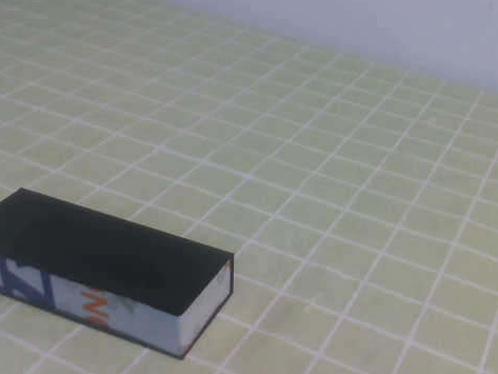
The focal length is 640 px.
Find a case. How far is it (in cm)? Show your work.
Pixel: (104, 256)
Edge pixels: (91, 326), (124, 219)
Apparent span = √((124 - 91)² + (326 - 219)²) = 112 px
True span ≈ 7.6 cm
Depth = focal length × true span / apparent span = 640 × 7.6 / 112 = 43.4 cm
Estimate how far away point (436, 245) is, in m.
0.525
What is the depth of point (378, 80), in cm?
78.9
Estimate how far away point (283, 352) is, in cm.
41.5
